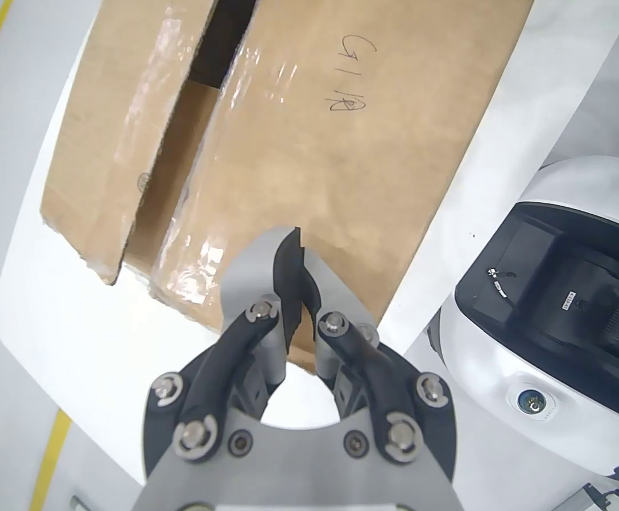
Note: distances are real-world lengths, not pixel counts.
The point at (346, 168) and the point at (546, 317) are 699 mm apart.
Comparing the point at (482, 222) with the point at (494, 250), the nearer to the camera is the point at (482, 222).
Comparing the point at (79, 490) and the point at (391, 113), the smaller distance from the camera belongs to the point at (391, 113).
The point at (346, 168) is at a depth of 129 mm.
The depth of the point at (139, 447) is 383 mm.
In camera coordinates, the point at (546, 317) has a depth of 585 mm.
